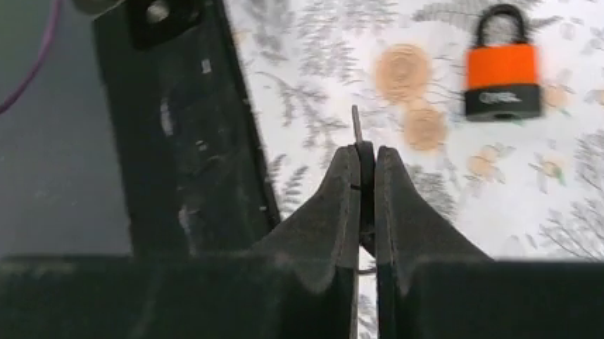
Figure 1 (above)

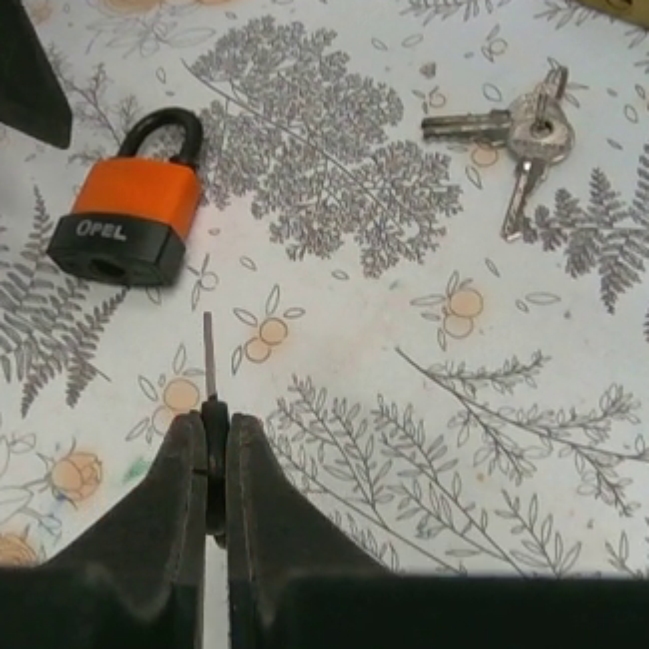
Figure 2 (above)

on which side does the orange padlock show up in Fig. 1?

right

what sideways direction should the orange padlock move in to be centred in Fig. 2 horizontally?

right

